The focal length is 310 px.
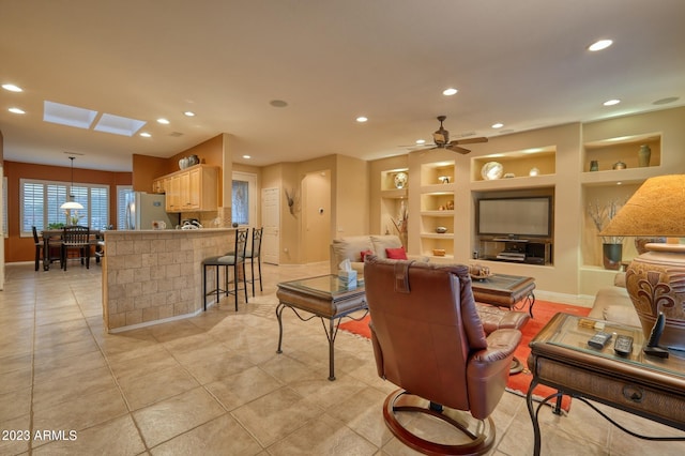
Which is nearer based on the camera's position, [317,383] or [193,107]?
[317,383]

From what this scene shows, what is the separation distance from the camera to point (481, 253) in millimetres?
5922

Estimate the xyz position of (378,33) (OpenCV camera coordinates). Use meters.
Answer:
(0.29, -1.56, 2.46)

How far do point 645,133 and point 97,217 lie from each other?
1273 centimetres

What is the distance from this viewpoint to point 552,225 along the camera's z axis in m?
5.04

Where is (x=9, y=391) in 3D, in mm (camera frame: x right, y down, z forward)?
(-2315, 1133, 2125)

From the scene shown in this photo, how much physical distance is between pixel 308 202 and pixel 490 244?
14.8ft

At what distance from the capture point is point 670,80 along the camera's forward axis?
330 centimetres

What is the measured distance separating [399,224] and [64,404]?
21.6 feet

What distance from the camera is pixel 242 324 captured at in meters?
3.53

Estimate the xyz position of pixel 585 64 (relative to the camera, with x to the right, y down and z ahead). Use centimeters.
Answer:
(234, -157, 294)

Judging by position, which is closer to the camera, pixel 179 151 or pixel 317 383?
pixel 317 383

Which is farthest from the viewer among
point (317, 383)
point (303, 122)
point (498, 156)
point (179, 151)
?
point (179, 151)

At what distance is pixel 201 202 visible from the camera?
17.4 ft

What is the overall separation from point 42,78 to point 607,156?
763 centimetres

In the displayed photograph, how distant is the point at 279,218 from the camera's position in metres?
7.99

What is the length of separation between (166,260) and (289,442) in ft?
9.09

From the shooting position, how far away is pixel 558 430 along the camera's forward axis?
1.76 metres

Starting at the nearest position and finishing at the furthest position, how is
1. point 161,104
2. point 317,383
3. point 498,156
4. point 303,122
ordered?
point 317,383 < point 161,104 < point 303,122 < point 498,156

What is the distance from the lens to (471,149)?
5.70 metres

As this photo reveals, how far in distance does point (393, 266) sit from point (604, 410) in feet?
5.92

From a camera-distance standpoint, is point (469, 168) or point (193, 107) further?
point (469, 168)

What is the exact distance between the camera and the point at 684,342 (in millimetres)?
1247
